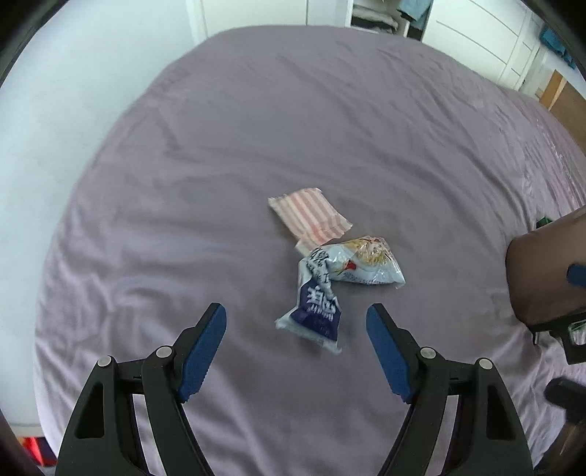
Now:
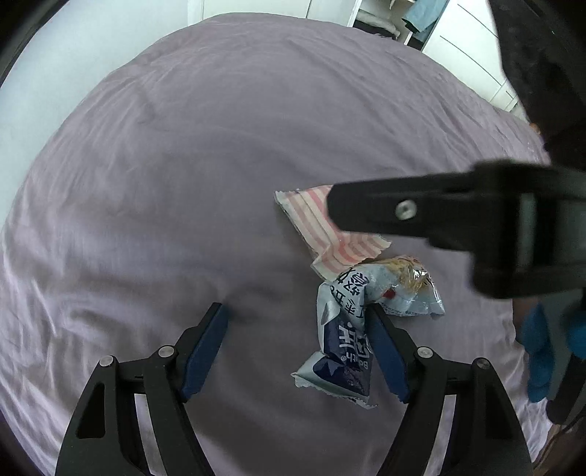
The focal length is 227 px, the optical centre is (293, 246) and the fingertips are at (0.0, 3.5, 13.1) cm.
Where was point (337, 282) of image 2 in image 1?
[310, 258]
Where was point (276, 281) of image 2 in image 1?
[270, 259]
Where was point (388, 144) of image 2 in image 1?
[364, 146]
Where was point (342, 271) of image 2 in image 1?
[314, 250]
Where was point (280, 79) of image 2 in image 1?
[273, 99]
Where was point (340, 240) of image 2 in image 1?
[312, 228]
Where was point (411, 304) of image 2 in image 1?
[374, 274]
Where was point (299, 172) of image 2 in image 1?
[286, 180]
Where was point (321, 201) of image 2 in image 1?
[298, 202]
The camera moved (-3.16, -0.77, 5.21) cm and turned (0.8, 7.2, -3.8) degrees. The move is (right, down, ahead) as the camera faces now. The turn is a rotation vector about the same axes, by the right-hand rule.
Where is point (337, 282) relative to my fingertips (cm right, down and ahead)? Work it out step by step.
Same point in image 1: (310, 258)
Lens distortion: small
Without the rotation = (310, 258) rotated by (-0.8, -7.2, 3.8) degrees = (281, 261)
Disparity in x = 281 - 337 = -56 px
Pixels from centre = 281 - 293 = -12 px
Depth = (focal length * move right - pixels from centre * move ahead) / disparity = (227 * (-3.16) - (-12) * 5.21) / (-56) = (-717.32 - (-62.52)) / (-56) = -654.8 / (-56) = 11.7 cm
Right of the camera = (x - centre x) * depth / focal length = (337 - 293) * 11.7 / 227 = 2.3 cm
Down from the camera = (y - centre y) * depth / focal length = (282 - 246) * 11.7 / 227 = 1.9 cm
From the fingertips = (right, down, depth) - fingertips = (2.3, 1.9, 11.7) - (0.0, 3.5, 13.1) = (2.3, -1.6, -1.4) cm
Between the fingers? no
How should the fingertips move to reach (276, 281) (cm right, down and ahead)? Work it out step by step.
Same point in image 1: (270, 259)
Lens distortion: small
Without the rotation = (270, 259) rotated by (-0.8, -7.2, 3.8) degrees = (240, 260)
Disparity in x = 240 - 276 = -36 px
Pixels from centre = 240 - 293 = -53 px
Depth = (focal length * move right - pixels from centre * move ahead) / disparity = (227 * (-3.16) - (-53) * 5.21) / (-36) = (-717.32 - (-276.13)) / (-36) = -441.19 / (-36) = 12.3 cm
Right of the camera = (x - centre x) * depth / focal length = (276 - 293) * 12.3 / 227 = -0.9 cm
Down from the camera = (y - centre y) * depth / focal length = (281 - 246) * 12.3 / 227 = 1.9 cm
From the fingertips = (right, down, depth) - fingertips = (-0.9, 1.9, 12.3) - (0.0, 3.5, 13.1) = (-0.9, -1.6, -0.8) cm
Between the fingers? maybe
